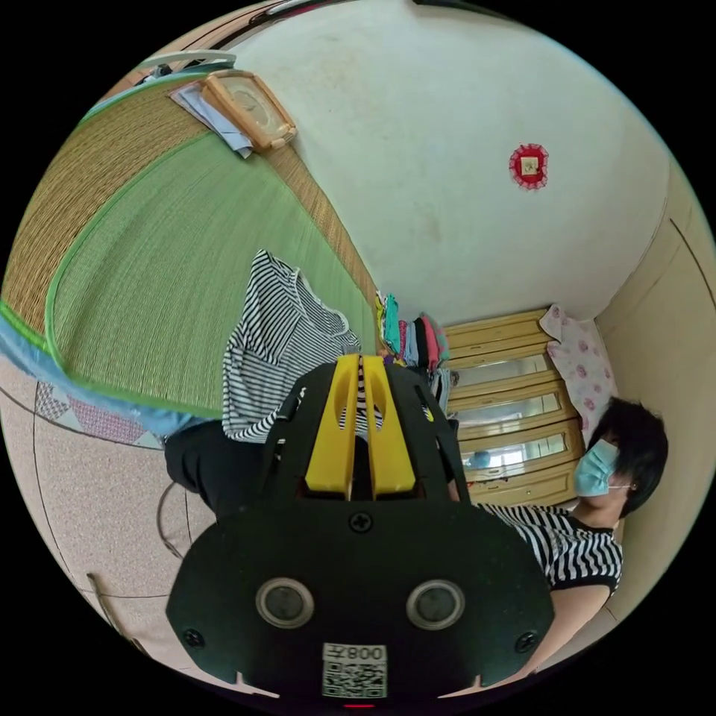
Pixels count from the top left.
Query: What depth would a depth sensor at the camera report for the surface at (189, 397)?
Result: 22.7cm
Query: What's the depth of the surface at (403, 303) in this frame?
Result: 160.8cm
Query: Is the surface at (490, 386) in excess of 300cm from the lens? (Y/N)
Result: N
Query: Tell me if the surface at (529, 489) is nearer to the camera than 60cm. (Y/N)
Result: N
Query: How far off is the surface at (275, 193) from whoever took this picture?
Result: 45.5cm
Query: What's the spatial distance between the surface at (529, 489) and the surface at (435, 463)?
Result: 195.6cm
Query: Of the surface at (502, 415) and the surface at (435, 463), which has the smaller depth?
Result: The surface at (435, 463)
